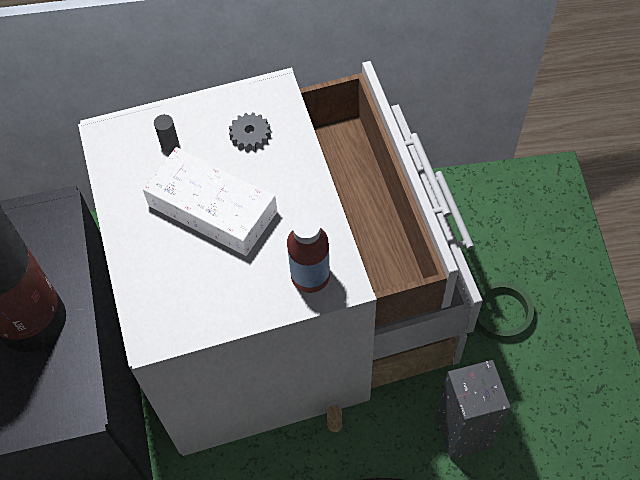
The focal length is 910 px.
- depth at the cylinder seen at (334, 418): 1.33 m
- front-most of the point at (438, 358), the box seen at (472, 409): the box seen at (472, 409)
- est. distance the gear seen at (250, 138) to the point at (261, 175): 0.05 m
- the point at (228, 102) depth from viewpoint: 1.23 m
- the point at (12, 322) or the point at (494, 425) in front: the point at (12, 322)
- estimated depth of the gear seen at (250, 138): 1.18 m
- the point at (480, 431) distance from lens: 1.26 m
